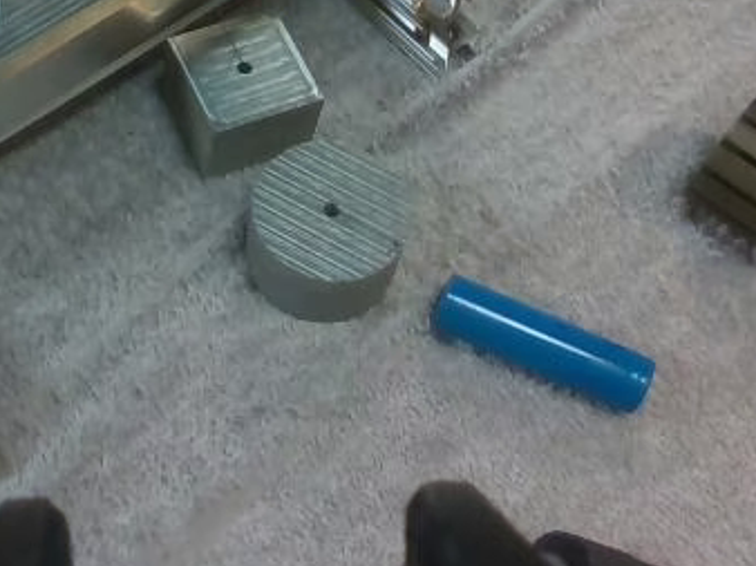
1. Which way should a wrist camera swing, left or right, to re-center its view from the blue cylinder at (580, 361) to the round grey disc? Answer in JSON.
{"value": "left"}
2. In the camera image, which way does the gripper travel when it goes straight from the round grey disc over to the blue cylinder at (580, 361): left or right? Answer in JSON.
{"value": "right"}
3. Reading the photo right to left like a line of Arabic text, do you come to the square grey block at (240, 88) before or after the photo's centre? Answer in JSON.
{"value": "after"}
